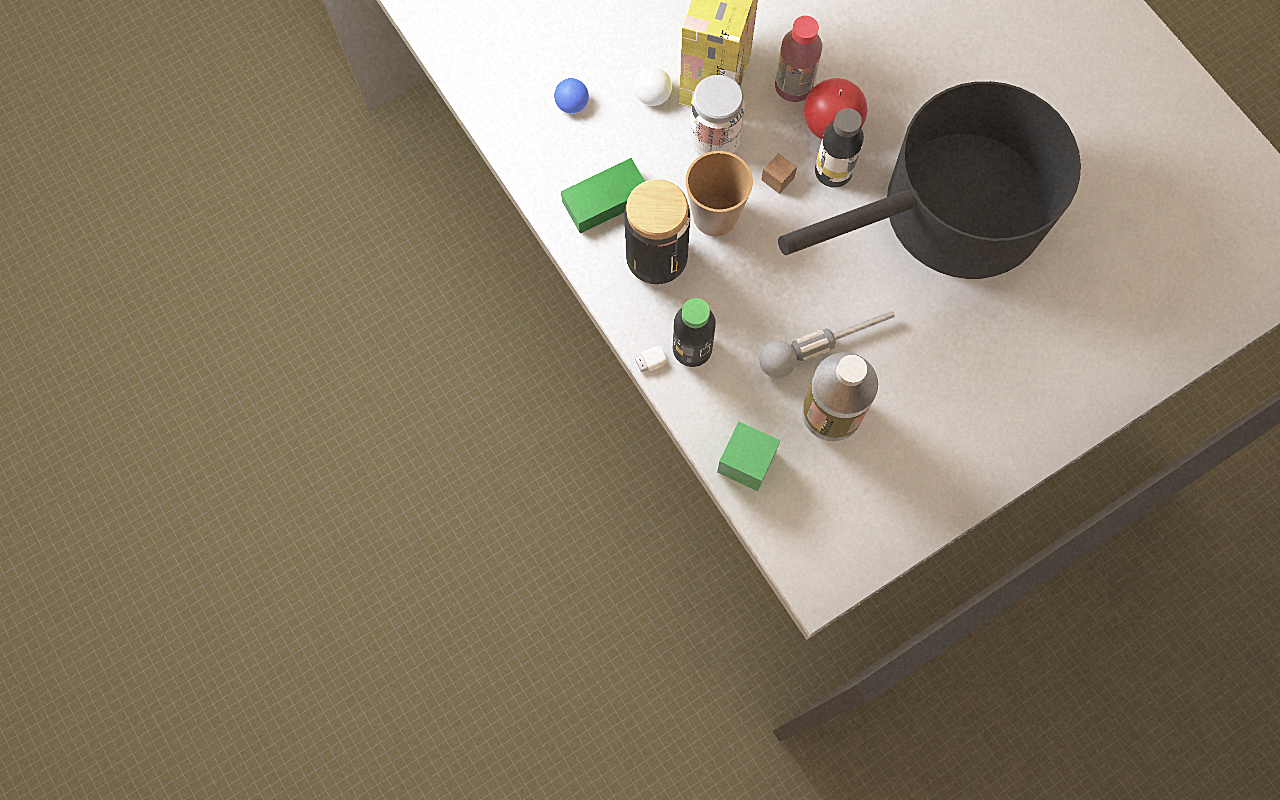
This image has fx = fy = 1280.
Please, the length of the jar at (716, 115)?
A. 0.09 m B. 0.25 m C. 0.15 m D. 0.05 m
A
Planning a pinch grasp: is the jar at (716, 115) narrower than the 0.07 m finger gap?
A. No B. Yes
B
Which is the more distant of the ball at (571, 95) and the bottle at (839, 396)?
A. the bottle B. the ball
B
